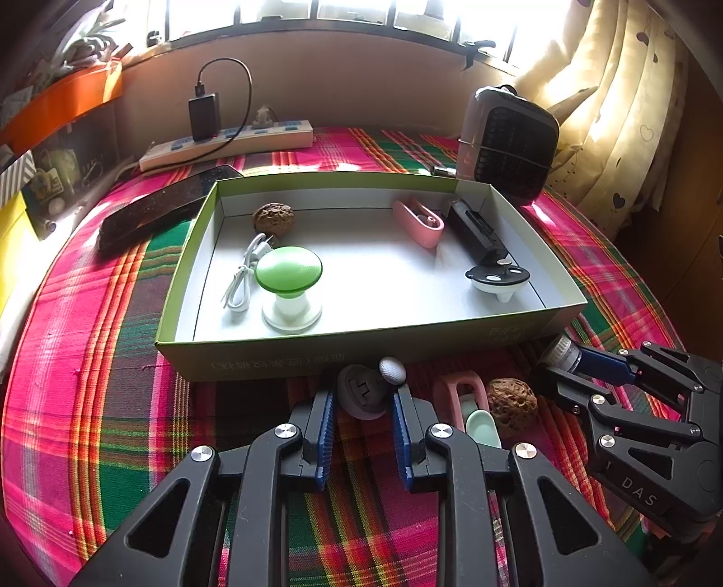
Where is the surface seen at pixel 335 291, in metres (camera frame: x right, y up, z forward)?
(-0.015, 0.009, 0.165)

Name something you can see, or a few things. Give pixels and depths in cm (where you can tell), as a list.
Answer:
- black charger (204, 117): 26.6 cm
- plaid cloth (112, 406)

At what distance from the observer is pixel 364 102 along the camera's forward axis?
41.9 cm

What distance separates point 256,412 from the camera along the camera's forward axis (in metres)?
0.115

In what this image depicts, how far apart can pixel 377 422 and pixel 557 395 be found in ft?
0.308

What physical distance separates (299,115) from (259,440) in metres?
0.526

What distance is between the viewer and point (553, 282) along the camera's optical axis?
0.546ft

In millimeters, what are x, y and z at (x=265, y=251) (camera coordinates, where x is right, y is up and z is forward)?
(-60, 34, 165)

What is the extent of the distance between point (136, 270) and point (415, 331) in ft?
0.661

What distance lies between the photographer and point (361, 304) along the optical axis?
0.161m

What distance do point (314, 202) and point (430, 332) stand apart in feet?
0.484

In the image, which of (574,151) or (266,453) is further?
(574,151)

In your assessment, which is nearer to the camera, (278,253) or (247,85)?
(278,253)

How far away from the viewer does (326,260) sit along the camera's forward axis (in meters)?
0.181

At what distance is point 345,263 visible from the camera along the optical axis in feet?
0.593

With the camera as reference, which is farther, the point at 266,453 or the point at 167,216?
the point at 167,216

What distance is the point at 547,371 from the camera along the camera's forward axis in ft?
0.404

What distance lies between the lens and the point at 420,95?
42.0 centimetres
